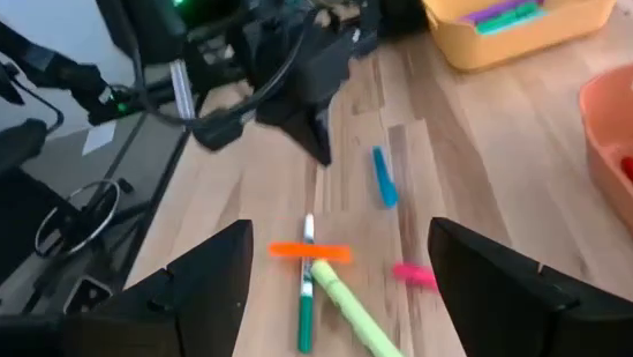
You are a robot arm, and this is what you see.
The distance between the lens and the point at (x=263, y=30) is 28.6 cm.
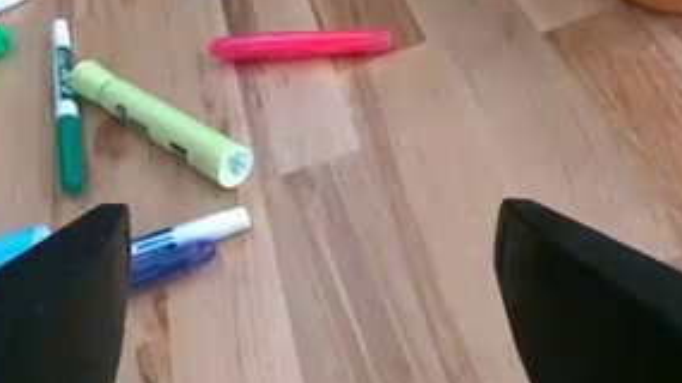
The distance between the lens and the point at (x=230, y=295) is 28.9 cm.
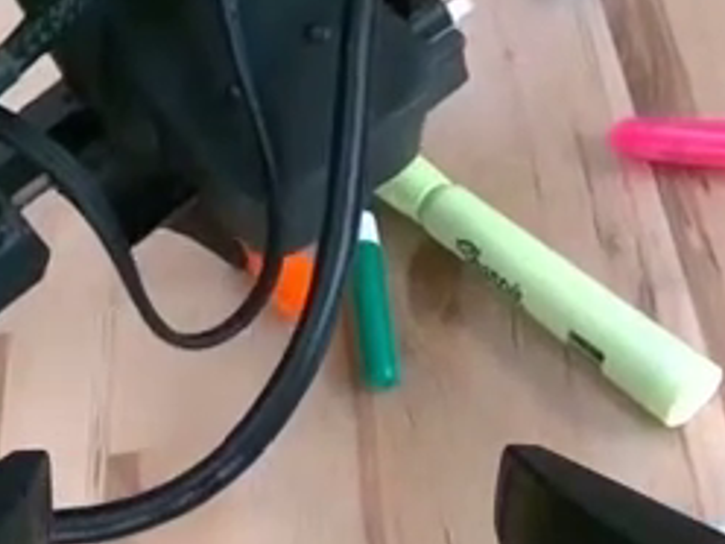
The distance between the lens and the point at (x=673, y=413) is 24.6 cm.
